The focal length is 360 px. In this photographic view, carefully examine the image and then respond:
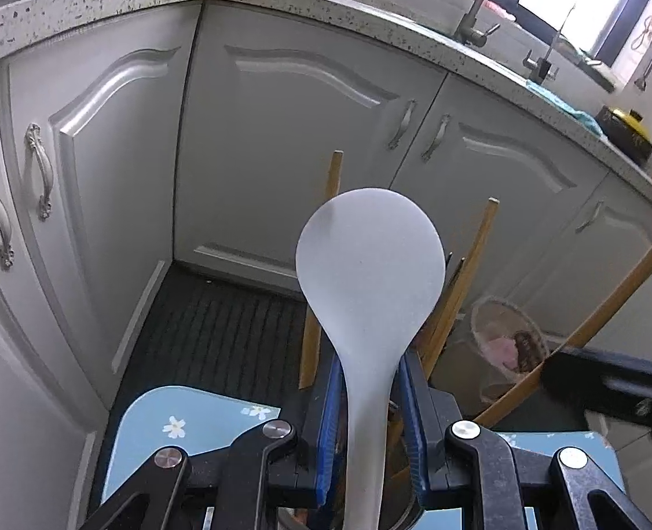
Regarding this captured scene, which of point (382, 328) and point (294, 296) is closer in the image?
point (382, 328)

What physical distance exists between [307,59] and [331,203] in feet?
1.767

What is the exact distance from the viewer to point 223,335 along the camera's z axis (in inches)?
34.57

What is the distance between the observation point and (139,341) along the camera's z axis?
764 mm

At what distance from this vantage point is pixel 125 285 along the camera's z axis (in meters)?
0.613

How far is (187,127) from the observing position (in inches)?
25.71

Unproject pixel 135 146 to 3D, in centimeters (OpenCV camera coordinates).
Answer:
(-30.6, -18.7, 48.9)

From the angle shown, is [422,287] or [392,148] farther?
[392,148]

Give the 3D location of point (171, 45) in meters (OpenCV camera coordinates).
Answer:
(-0.256, -0.348, 0.454)

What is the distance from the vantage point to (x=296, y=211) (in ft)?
2.580

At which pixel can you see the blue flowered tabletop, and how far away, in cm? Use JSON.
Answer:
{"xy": [163, 432], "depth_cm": 23.6}

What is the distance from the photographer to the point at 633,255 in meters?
0.768

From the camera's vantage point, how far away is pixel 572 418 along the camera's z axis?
941 mm

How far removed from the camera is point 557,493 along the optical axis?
0.175 ft

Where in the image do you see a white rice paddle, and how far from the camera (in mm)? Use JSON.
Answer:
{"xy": [369, 271], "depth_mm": 126}

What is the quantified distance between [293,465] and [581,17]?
1.666m

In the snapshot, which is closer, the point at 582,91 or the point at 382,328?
the point at 382,328

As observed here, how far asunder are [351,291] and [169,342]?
80.4 cm

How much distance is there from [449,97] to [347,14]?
0.237 m

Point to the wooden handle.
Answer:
(620, 289)
